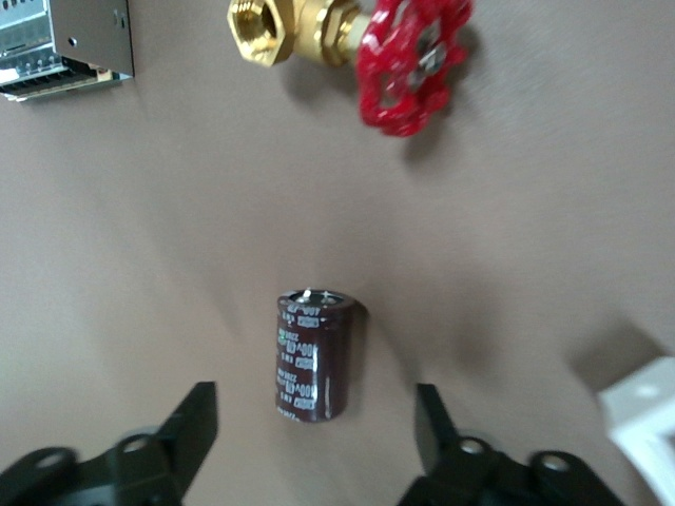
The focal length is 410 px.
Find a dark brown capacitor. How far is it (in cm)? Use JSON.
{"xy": [313, 354], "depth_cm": 15.2}
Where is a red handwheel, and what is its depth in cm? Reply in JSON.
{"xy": [402, 61], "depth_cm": 10.9}
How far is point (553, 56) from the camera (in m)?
0.132
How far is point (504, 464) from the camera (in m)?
0.109
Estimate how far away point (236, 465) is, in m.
0.212
